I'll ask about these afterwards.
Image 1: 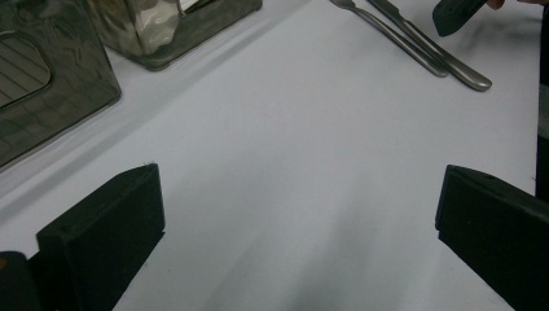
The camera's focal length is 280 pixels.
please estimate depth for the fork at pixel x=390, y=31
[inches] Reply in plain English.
I'd say 10.8 inches.
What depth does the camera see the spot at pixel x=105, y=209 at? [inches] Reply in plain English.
The depth is 2.5 inches.
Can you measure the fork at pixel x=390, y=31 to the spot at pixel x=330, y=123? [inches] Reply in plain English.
Best guess: 5.7 inches.
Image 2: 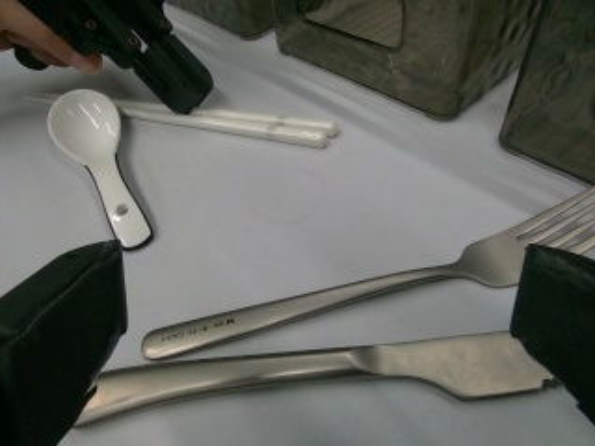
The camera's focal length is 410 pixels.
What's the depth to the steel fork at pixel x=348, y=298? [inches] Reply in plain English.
I'd say 6.4 inches.
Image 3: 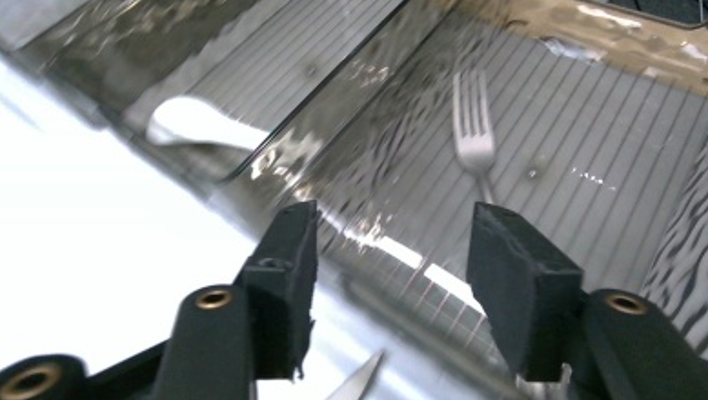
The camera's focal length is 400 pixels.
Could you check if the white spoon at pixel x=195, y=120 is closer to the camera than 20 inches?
Yes
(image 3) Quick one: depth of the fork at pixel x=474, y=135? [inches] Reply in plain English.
10.0 inches.
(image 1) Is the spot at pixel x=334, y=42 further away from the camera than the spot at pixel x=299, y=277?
Yes
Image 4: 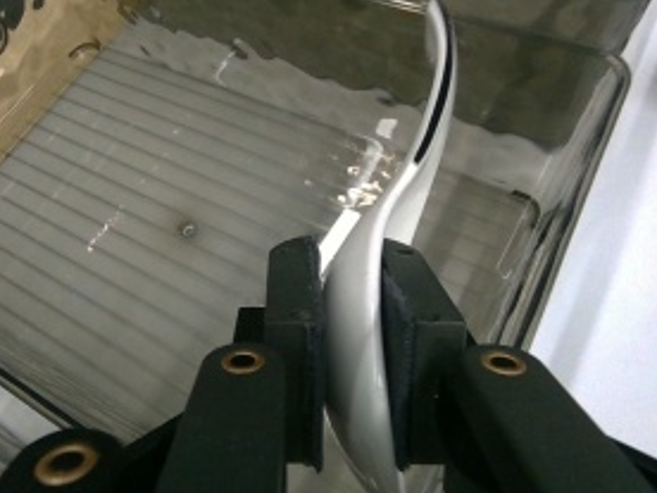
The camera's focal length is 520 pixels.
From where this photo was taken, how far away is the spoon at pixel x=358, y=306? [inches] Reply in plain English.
About 3.8 inches from the camera.
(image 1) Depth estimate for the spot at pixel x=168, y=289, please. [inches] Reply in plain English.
5.0 inches or so.
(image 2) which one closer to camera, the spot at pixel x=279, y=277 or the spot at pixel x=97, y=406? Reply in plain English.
The spot at pixel x=97, y=406 is in front.
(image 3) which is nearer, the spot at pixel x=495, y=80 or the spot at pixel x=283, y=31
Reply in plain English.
The nearer one is the spot at pixel x=495, y=80.
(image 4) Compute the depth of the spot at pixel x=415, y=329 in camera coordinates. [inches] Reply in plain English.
3.0 inches or so.
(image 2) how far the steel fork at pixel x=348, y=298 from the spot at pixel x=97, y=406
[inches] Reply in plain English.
approx 4.0 inches
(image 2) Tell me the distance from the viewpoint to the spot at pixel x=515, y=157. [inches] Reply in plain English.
Roughly 8.0 inches.
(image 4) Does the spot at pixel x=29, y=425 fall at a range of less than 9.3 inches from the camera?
Yes
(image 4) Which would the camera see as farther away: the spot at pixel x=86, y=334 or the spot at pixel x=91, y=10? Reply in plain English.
The spot at pixel x=91, y=10 is the farther one.
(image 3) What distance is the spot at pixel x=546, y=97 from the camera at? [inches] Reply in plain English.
I'd say 10.4 inches.
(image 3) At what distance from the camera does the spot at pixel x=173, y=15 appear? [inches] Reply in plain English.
About 14.0 inches from the camera.
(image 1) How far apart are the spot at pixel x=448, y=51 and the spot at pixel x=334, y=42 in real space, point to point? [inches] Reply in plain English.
Roughly 4.4 inches.
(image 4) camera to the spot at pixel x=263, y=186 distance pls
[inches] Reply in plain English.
The depth is 8.9 inches.
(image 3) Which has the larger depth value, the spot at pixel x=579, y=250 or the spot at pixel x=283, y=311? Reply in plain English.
I'd go with the spot at pixel x=579, y=250.
